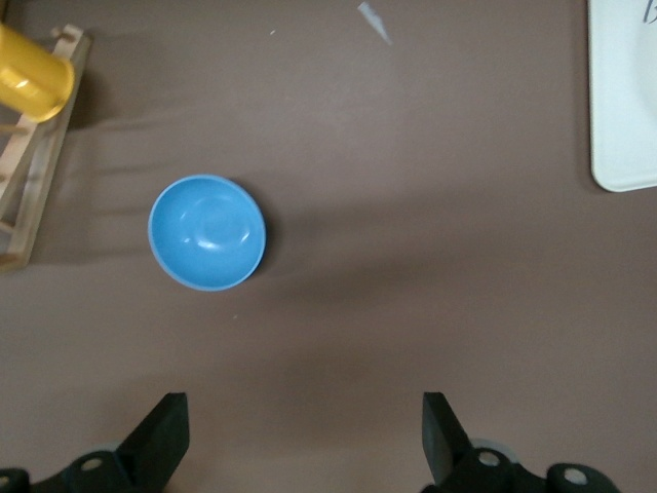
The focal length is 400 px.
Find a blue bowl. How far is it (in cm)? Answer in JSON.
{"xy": [206, 225], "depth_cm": 48.7}
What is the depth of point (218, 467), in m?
0.591
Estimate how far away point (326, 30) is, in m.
0.443
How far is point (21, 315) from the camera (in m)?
0.540
